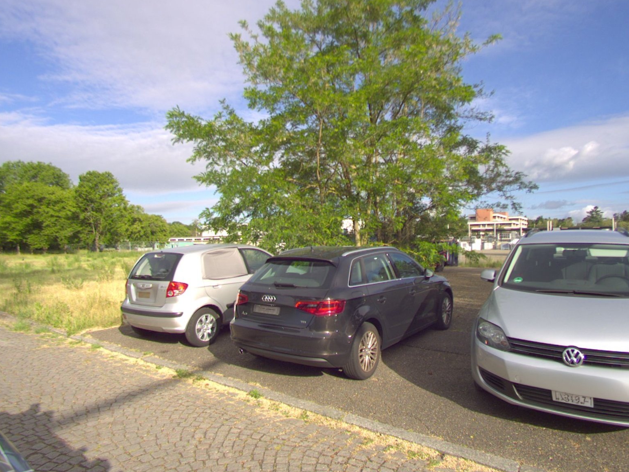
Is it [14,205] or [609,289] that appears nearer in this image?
[609,289]

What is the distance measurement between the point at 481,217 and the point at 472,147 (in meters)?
3.41

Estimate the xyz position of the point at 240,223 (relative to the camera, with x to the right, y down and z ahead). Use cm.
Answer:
(-206, -33, 1126)

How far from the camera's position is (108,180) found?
58047 mm

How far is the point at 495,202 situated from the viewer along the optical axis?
44.2ft

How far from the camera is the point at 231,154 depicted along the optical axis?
11.1 metres

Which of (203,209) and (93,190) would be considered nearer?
(203,209)

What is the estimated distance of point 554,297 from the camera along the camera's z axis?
143 inches

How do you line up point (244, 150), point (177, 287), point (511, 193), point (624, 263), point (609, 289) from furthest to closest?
1. point (511, 193)
2. point (244, 150)
3. point (177, 287)
4. point (624, 263)
5. point (609, 289)

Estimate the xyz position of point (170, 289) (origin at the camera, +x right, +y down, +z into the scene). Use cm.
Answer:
(-200, 73, 566)

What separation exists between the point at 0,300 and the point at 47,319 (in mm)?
3637

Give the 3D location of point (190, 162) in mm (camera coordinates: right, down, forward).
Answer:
(-3157, -1822, 10339)

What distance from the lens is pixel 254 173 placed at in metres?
9.88

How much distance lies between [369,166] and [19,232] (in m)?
68.2

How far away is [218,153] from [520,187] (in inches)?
386

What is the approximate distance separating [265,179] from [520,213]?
986 cm

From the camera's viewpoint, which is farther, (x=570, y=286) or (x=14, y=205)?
(x=14, y=205)

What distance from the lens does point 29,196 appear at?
61.5 m

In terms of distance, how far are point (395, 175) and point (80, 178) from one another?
2211 inches

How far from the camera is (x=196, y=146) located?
11.0m

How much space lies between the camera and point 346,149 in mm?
9561

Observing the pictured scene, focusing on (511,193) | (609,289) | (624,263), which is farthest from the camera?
(511,193)

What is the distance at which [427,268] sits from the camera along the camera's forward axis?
20.1 feet
